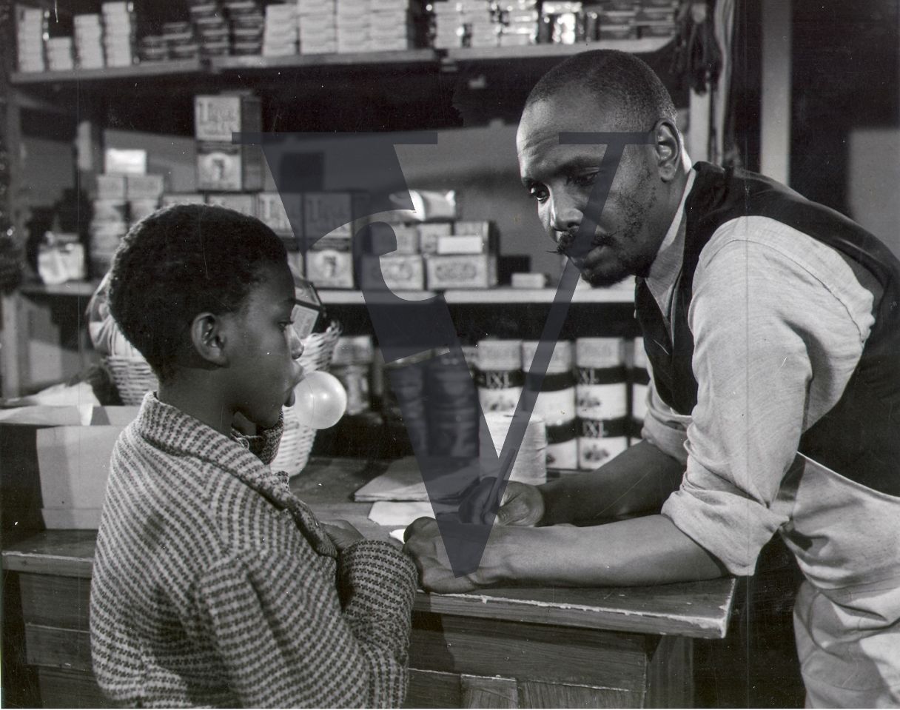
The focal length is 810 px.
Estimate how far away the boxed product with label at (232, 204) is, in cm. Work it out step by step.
Edge pixels: (207, 201), (257, 205)
Actual size ≈ 12.2 cm
Size in the image = sqrt((257 - 207)^2 + (205 - 201)^2) = 50 px
Depth = focal length * actual size / size in the image = 810 * 12.2 / 50 = 197.6 cm
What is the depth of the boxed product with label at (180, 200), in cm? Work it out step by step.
Edge pixels: (161, 200), (205, 198)
Actual size ≈ 10.7 cm
Size in the image = sqrt((205 - 161)^2 + (200 - 198)^2) = 44 px
Depth = focal length * actual size / size in the image = 810 * 10.7 / 44 = 197.0 cm
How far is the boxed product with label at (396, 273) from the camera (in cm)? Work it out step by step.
Edge pixels: (360, 273), (425, 274)
Actual size ≈ 15.2 cm
Size in the image = sqrt((425 - 360)^2 + (274 - 273)^2) = 65 px
Depth = focal length * actual size / size in the image = 810 * 15.2 / 65 = 189.4 cm
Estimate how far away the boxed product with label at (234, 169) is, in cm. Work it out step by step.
Edge pixels: (196, 166), (264, 166)
Actual size ≈ 16.4 cm
Size in the image = 264 - 196 = 68 px
Depth = focal length * actual size / size in the image = 810 * 16.4 / 68 = 195.4 cm
